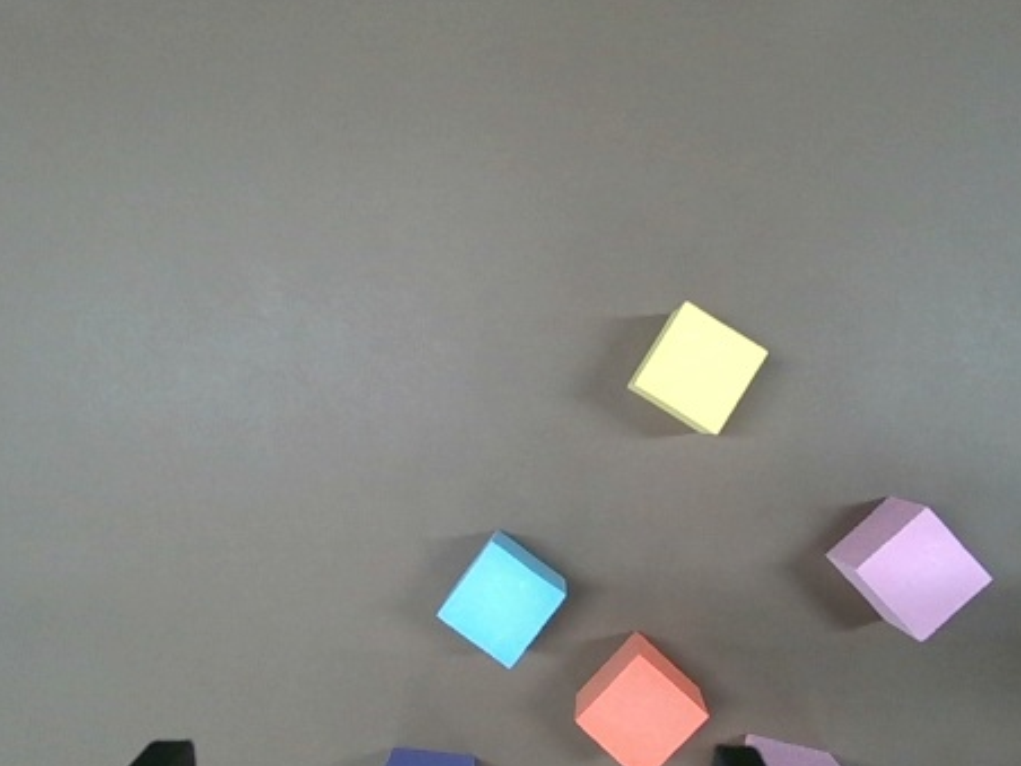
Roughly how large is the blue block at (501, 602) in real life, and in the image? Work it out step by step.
Actual span ≈ 6.5 cm
Edges: (473, 641), (534, 559)
Apparent span = √((534 - 473)² + (641 - 559)²) = 102 px
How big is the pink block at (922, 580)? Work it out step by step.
Actual span ≈ 7.8 cm
Edges: (866, 520), (954, 614)
Apparent span = √((954 - 866)² + (614 - 520)²) = 129 px
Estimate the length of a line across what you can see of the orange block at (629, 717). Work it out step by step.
Actual span ≈ 7.0 cm
Edges: (602, 747), (677, 668)
Apparent span = √((677 - 602)² + (747 - 668)²) = 109 px
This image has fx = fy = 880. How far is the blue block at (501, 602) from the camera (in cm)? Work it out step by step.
Distance from the camera = focal length × actual span / apparent span = 880 × 6.5 / 102 = 56.1 cm
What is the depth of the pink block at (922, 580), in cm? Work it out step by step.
Distance from the camera = focal length × actual span / apparent span = 880 × 7.8 / 129 = 53.2 cm
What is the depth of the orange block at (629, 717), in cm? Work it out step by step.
Distance from the camera = focal length × actual span / apparent span = 880 × 7.0 / 109 = 56.5 cm
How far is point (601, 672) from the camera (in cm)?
60.4
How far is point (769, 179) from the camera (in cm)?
59.1
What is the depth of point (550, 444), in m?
0.611
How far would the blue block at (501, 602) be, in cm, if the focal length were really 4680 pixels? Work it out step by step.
Distance from the camera = focal length × actual span / apparent span = 4680 × 6.5 / 102 = 298.2 cm
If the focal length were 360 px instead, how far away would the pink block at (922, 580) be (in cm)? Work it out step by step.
Distance from the camera = focal length × actual span / apparent span = 360 × 7.8 / 129 = 21.8 cm
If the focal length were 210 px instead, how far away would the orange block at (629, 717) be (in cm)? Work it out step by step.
Distance from the camera = focal length × actual span / apparent span = 210 × 7.0 / 109 = 13.5 cm
